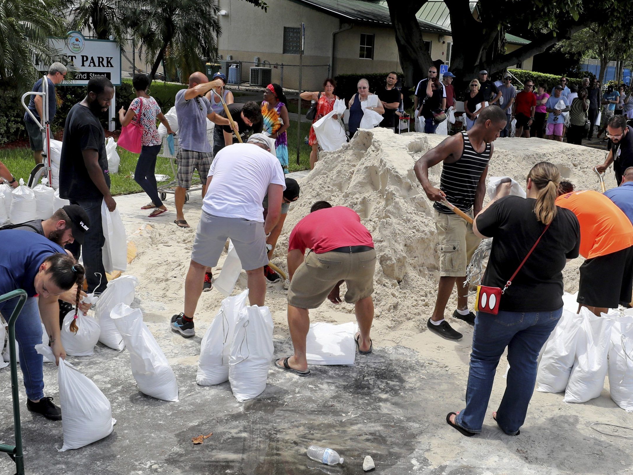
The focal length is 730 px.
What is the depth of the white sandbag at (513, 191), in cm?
616.4
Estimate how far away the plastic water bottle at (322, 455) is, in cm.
399.8
